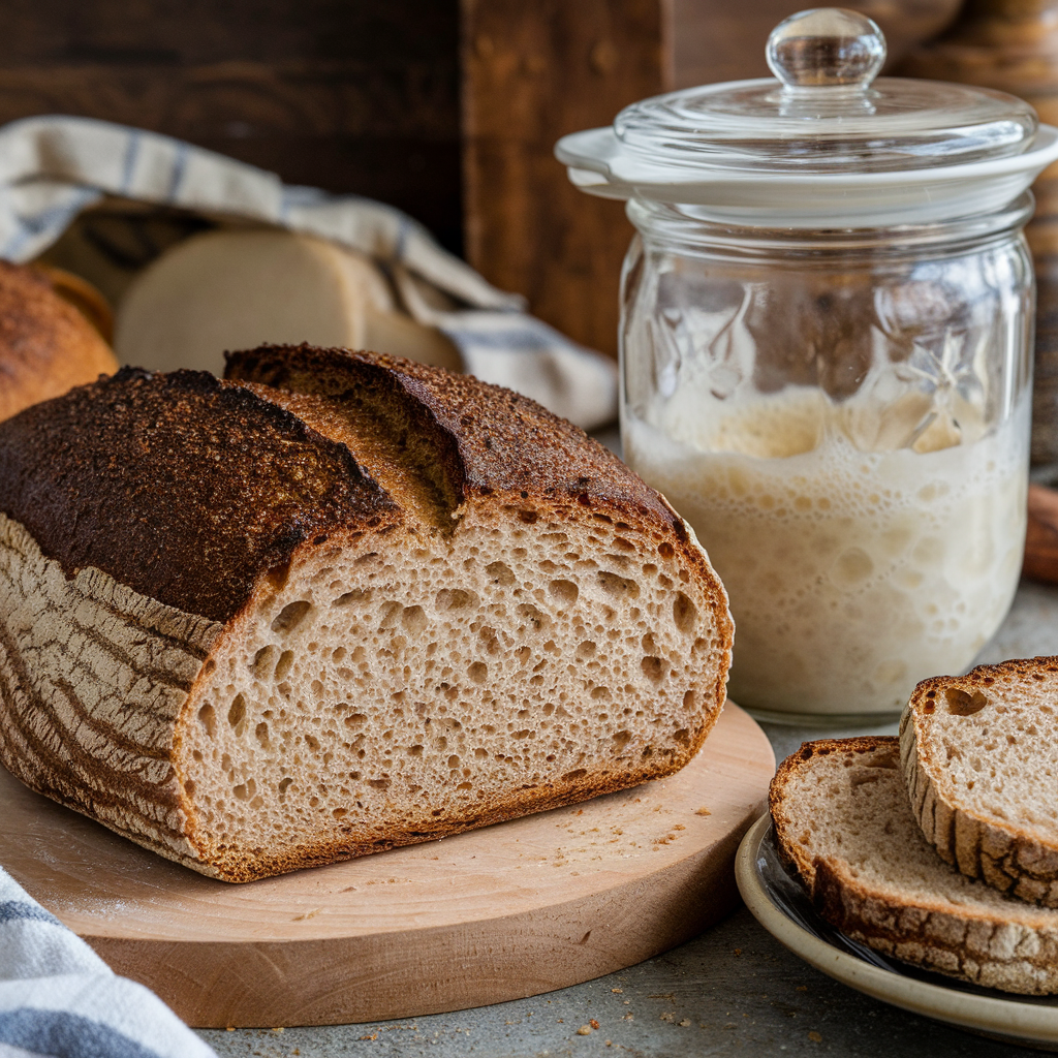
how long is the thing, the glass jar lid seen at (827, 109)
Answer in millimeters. My estimate is 105 millimeters.
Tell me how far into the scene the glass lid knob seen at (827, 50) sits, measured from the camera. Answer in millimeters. Around 555 millimeters.
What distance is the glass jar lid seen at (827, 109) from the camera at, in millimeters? Around 550 millimeters.
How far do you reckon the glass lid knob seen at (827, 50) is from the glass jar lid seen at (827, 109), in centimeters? approx 1.7 centimeters
